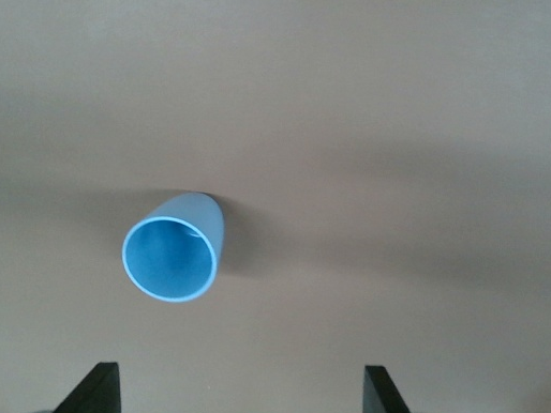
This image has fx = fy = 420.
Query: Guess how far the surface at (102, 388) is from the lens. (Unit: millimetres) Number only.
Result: 132
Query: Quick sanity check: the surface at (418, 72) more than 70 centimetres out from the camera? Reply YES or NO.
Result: NO
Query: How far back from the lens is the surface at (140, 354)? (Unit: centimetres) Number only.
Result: 50.2
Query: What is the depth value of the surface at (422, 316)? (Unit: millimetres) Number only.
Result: 466
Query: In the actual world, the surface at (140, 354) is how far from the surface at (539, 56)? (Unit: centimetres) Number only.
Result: 52.6
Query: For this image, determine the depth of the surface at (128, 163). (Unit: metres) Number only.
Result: 0.419
